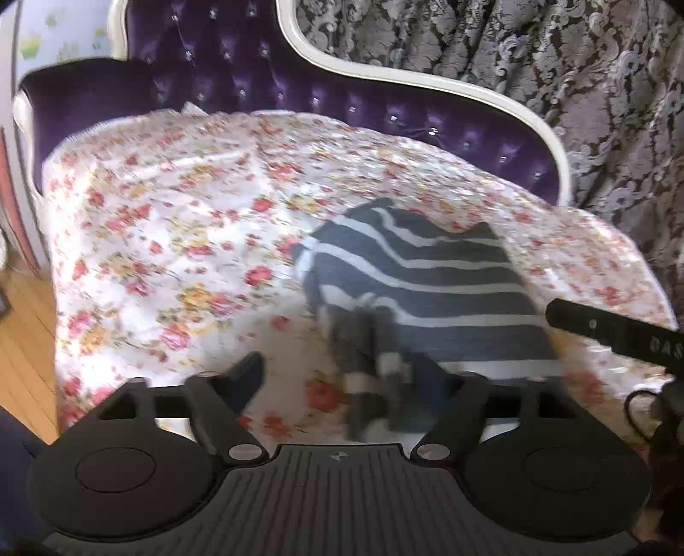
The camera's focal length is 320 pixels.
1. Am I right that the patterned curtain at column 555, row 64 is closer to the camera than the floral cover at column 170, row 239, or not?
no
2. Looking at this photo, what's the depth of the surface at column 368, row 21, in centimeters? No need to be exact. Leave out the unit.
59
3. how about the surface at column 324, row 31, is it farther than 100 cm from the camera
no
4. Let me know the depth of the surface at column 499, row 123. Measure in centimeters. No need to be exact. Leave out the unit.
61
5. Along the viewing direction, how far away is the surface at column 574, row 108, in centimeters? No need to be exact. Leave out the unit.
54
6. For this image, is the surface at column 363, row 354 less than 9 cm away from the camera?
no
